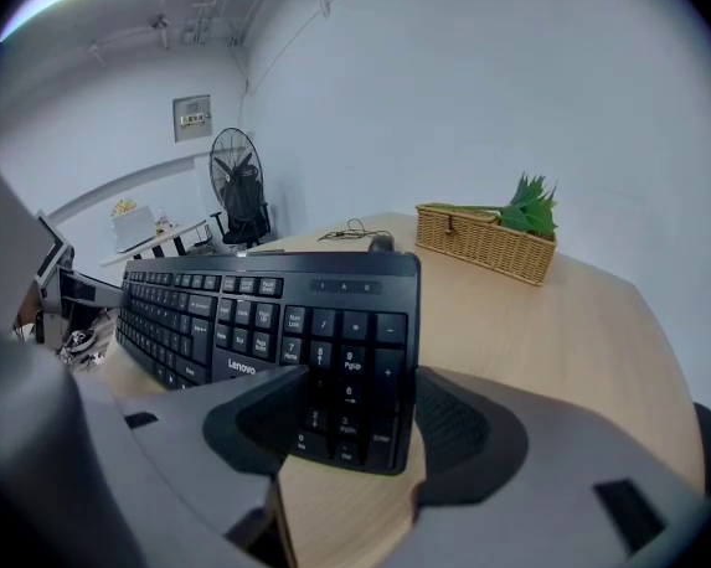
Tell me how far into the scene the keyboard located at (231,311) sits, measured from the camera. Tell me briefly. Roughly 4.2 inches.
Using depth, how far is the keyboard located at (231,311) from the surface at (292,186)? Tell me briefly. About 64.5 inches.
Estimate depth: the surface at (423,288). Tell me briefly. 11.5 inches or so.
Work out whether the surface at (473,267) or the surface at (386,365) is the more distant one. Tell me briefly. The surface at (473,267) is more distant.
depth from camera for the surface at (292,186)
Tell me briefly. Looks like 56.5 inches.
